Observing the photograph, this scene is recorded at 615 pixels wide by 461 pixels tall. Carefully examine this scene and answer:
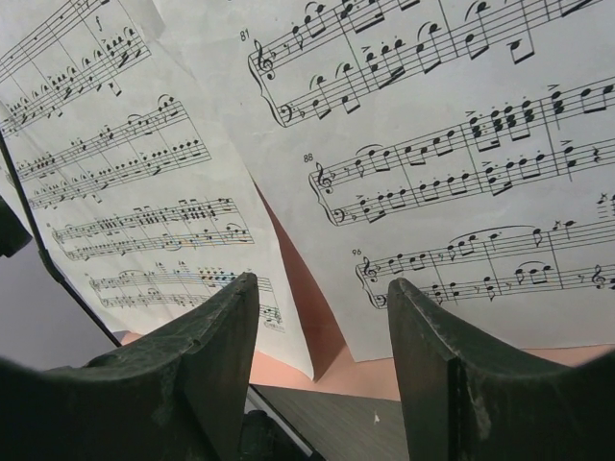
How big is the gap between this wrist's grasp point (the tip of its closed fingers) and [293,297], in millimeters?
39

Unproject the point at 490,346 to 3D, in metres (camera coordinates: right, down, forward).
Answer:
(0.037, 0.024, 0.082)

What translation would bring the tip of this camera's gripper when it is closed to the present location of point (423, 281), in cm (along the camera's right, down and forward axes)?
(3.9, 0.0, 0.7)

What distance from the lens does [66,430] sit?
47 mm

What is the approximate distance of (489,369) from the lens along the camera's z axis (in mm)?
66

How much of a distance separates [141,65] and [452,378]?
5.91 inches

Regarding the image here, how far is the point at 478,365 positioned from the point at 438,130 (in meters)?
0.074

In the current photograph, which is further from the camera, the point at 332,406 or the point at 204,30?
the point at 332,406

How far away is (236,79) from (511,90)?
8.4 cm

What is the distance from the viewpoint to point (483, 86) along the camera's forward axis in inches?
4.26

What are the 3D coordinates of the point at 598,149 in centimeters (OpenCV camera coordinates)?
(7.6, -2.1, 10.4)

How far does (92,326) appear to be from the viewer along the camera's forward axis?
768 mm

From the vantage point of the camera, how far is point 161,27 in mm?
143

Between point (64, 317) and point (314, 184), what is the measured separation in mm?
749

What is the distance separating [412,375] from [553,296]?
66 millimetres

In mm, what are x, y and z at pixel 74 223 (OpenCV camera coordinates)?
(-143, -4, 262)

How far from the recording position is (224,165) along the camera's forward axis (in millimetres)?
167

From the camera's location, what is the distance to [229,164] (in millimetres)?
166

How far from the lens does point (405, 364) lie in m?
0.113

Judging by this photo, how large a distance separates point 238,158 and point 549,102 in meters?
0.106

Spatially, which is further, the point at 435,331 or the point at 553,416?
the point at 435,331

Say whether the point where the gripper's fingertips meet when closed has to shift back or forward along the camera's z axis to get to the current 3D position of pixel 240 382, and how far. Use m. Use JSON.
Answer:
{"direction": "back", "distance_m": 0.030}

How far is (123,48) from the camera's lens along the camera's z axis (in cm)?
15.7

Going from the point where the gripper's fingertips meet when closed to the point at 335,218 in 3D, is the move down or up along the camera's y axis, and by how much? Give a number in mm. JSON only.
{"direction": "up", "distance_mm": 24}

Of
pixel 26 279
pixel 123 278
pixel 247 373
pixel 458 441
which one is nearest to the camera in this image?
pixel 458 441

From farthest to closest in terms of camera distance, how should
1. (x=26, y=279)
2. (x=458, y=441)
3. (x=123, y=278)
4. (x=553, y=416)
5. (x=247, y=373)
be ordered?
1. (x=26, y=279)
2. (x=123, y=278)
3. (x=247, y=373)
4. (x=458, y=441)
5. (x=553, y=416)

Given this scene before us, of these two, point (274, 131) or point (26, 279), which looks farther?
point (26, 279)
